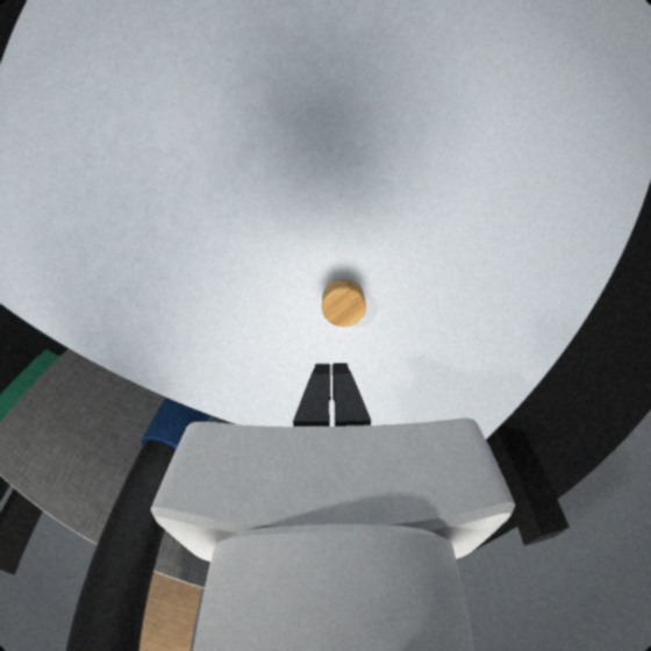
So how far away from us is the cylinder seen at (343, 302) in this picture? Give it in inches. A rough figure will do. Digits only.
9
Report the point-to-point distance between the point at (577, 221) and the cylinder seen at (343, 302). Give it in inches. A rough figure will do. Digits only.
10
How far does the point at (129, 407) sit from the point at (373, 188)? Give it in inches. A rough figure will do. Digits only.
27
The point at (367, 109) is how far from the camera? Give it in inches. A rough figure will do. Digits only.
7
